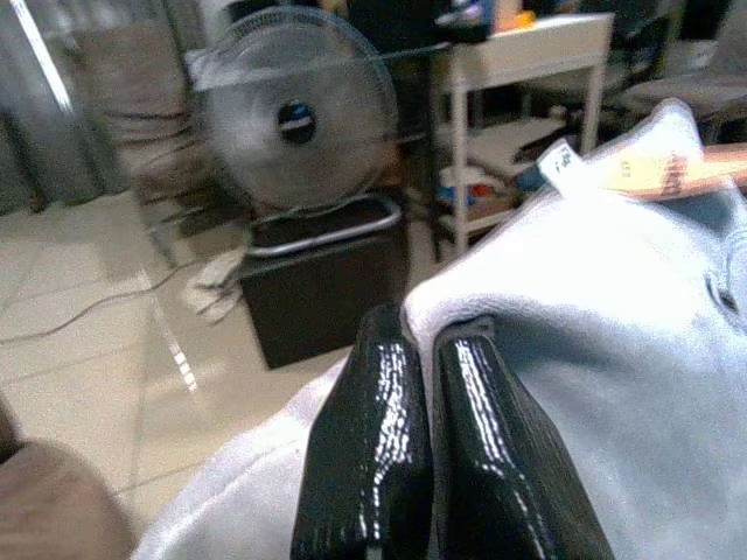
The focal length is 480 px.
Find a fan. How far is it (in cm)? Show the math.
Position in the image: (299, 116)
Edges: (213, 143), (387, 72)
Size in the image = sqrt((387 - 213)**2 + (143 - 72)**2) = 188 px
Real size ~ 41.3 cm
Distance from the camera = focal length * real size / size in the image = 480 * 41.3 / 188 = 105.4 cm
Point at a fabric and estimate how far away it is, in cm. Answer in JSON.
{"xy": [613, 294], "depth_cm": 10.0}
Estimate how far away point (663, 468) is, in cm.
9.2
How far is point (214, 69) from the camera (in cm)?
100.0
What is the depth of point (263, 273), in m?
1.08
